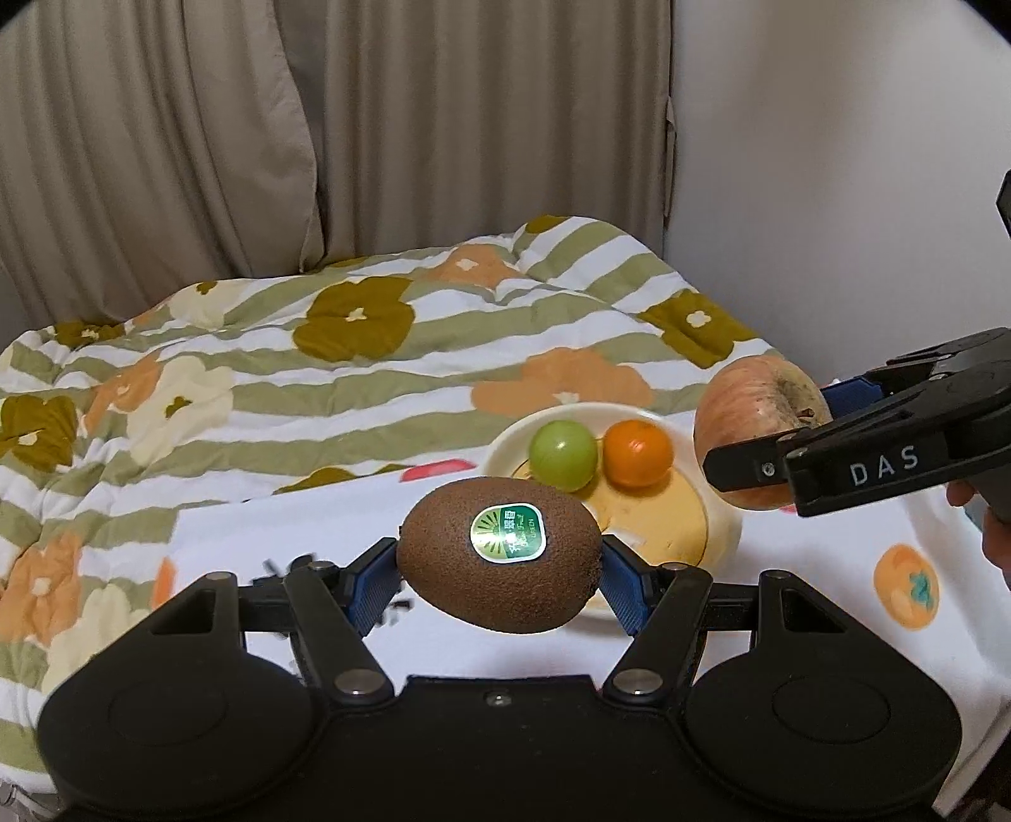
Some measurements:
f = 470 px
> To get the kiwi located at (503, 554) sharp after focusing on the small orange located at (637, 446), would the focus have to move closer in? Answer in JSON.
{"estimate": "yes"}
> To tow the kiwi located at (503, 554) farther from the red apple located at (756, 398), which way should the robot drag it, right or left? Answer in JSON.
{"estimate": "left"}
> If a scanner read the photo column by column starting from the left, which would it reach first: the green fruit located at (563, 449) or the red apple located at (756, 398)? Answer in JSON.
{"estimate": "the green fruit"}
